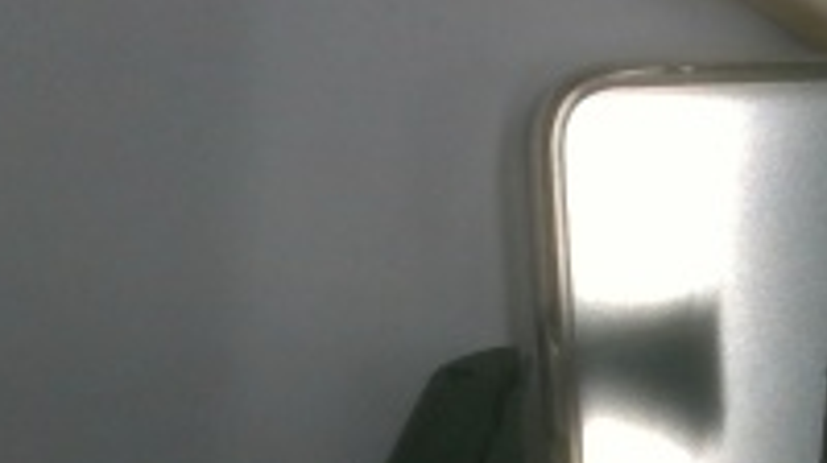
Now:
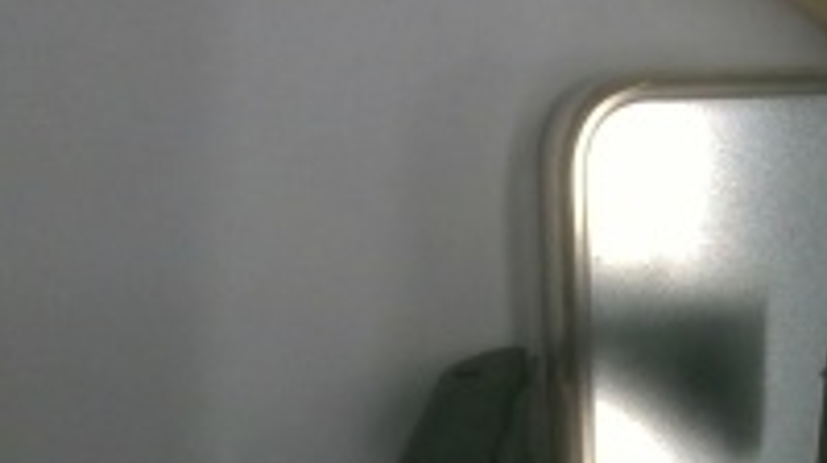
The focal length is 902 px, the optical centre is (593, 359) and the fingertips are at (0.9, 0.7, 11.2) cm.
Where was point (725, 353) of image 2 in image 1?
[706, 330]
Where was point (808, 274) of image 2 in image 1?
[780, 253]
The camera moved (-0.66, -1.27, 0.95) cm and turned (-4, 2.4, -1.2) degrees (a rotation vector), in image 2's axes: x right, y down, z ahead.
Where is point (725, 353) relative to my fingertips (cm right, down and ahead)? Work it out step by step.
In image 1: (706, 330)
Lens distortion: small
Without the rotation = (706, 330) rotated by (4, -2.4, 1.2) degrees = (669, 269)
Shift in y = 269 − 353 = -84 px
Pixels from centre = 269 − 359 = -90 px
Depth = (focal length × move down − pixels from centre × move ahead) / shift = (902 × (-1.27) − (-90) × 0.95) / (-84) = (-1145.54 − (-85.5)) / (-84) = -1060.04 / (-84) = 12.6 cm
Right of the camera = (x − centre x) × depth / focal length = (725 − 593) × 12.6 / 902 = 1.8 cm
Down from the camera = (y − centre y) × depth / focal length = (353 − 359) × 12.6 / 902 = -0.1 cm
Offset = (right, down, depth) − fingertips = (1.8, -0.1, 12.6) − (0.9, 0.7, 11.2) = (0.9, -0.8, 1.4) cm
Is that point where the fingertips would close? no
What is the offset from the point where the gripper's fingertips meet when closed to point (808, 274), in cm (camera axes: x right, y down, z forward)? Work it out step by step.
In image 1: (780, 253)
Lens distortion: small
Without the rotation = (780, 253) rotated by (4, -2.4, 1.2) degrees = (745, 193)
Shift in y = 193 − 274 = -81 px
Pixels from centre = 193 − 359 = -166 px
Depth = (focal length × move down − pixels from centre × move ahead) / shift = (902 × (-1.27) − (-166) × 0.95) / (-81) = (-1145.54 − (-157.7)) / (-81) = -987.84 / (-81) = 12.2 cm
Right of the camera = (x − centre x) × depth / focal length = (808 − 593) × 12.2 / 902 = 2.9 cm
Down from the camera = (y − centre y) × depth / focal length = (274 − 359) × 12.2 / 902 = -1.1 cm
Offset = (right, down, depth) − fingertips = (2.9, -1.1, 12.2) − (0.9, 0.7, 11.2) = (2.0, -1.8, 1.0) cm
Is that point where the fingertips would close? maybe
